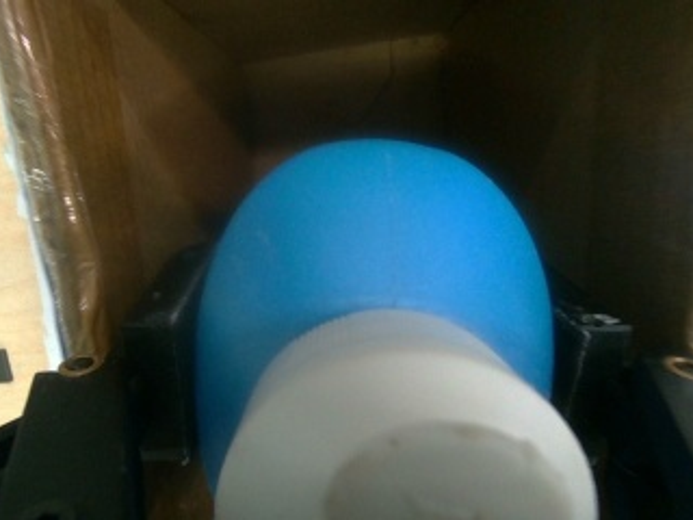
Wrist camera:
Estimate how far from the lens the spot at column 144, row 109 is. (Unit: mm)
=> Maybe 97 millimetres.
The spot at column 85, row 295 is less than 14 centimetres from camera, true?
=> Yes
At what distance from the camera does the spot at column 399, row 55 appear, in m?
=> About 0.209 metres.
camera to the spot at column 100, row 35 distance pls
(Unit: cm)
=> I'd say 8.0 centimetres.
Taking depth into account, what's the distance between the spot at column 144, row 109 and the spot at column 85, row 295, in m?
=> 0.046 metres or so.
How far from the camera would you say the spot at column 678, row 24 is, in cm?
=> Estimated at 7.1 centimetres.
